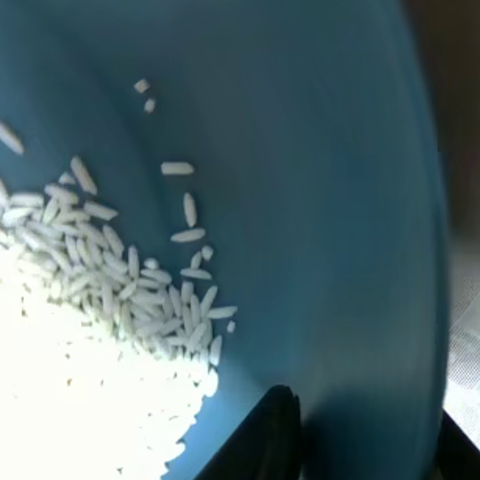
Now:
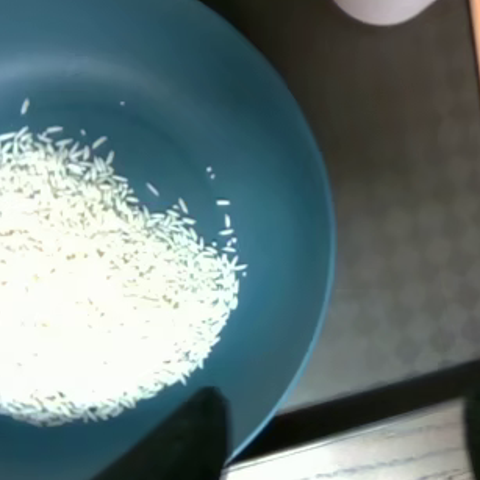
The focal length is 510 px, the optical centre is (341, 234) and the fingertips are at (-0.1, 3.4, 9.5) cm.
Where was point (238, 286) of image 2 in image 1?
[218, 351]
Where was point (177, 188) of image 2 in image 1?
[70, 136]
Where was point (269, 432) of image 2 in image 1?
out of view
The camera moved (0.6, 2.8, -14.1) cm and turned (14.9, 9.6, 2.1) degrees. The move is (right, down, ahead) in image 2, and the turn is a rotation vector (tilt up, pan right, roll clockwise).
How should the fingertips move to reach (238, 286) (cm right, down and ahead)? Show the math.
Same point in image 1: (218, 351)
Lens distortion: small
With the camera's turn undone = (218, 351) rotated by (-14.9, -9.6, -2.1) degrees = (111, 523)
Shift in y = 523 - 286 = 237 px
Pixels from centre = 523 - 234 = 289 px
Depth = (focal length × move down - pixels from centre × move ahead) / shift = (510 × 2.8 - 289 × (-14.1)) / 237 = (1428 - (-4074.9)) / 237 = 5502.9 / 237 = 23.2 cm
Right of the camera = (x - centre x) × depth / focal length = (238 - 341) × 23.2 / 510 = -4.7 cm
Down from the camera = (y - centre y) × depth / focal length = (286 - 234) × 23.2 / 510 = 2.4 cm
Offset = (right, down, depth) - fingertips = (-4.7, 2.4, 23.2) - (-0.1, 3.4, 9.5) = (-4.6, -1.0, 13.7) cm
Between the fingers? no
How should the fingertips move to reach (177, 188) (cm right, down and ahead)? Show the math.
Same point in image 1: (70, 136)
Lens distortion: small
With the camera's turn undone = (70, 136) rotated by (-14.9, -9.6, -2.1) degrees = (-48, 279)
Shift in x = -48 - 177 = -225 px
Pixels from centre = -48 - 341 = -389 px
Depth = (focal length × move right - pixels from centre × move ahead) / shift = (510 × 0.6 - (-389) × (-14.1)) / (-225) = (306 - 5484.9) / (-225) = -5178.9 / (-225) = 23.0 cm
Right of the camera = (x - centre x) × depth / focal length = (177 - 341) × 23.0 / 510 = -7.4 cm
Down from the camera = (y - centre y) × depth / focal length = (188 - 234) × 23.0 / 510 = -2.1 cm
Offset = (right, down, depth) - fingertips = (-7.4, -2.1, 23.0) - (-0.1, 3.4, 9.5) = (-7.3, -5.5, 13.5) cm
Between the fingers? no
